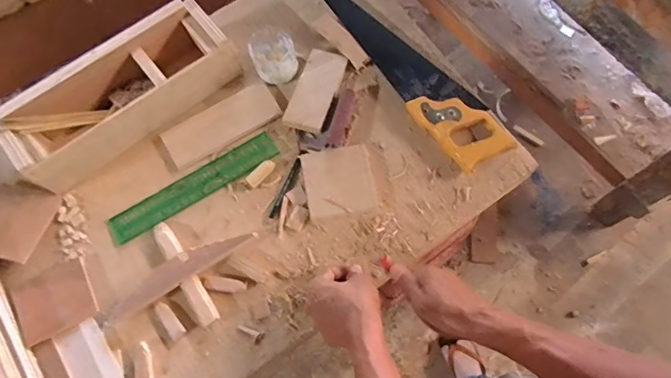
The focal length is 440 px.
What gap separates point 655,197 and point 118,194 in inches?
49.52

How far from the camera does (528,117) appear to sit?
4.983 feet

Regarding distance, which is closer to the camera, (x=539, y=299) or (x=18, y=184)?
(x=18, y=184)

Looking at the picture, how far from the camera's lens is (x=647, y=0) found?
0.836 m

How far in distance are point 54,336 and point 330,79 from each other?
0.503 metres

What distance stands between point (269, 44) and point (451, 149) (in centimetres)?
32.7

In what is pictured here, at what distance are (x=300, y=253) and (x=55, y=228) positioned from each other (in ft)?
1.099

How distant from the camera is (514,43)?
1689 millimetres

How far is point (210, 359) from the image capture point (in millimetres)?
568

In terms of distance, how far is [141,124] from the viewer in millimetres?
685

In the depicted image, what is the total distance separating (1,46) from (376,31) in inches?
30.36

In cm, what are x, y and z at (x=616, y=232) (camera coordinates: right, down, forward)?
(90.8, 14.0, 134.8)

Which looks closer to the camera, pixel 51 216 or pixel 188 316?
pixel 188 316

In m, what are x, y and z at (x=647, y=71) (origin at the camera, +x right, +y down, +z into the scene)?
(0.698, -0.262, 0.940)

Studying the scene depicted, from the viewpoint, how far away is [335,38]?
71.9cm

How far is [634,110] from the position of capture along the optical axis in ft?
5.047

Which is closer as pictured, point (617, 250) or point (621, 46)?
point (621, 46)

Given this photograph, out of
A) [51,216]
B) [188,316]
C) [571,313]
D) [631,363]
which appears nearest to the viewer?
[631,363]

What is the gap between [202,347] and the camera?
0.576 metres

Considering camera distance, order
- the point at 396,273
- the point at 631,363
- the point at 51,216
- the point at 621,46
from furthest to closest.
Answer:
the point at 621,46, the point at 51,216, the point at 396,273, the point at 631,363

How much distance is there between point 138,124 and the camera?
683mm

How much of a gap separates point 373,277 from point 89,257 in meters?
0.382

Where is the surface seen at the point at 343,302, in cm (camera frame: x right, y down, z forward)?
(1.1, 12.8, 49.7)
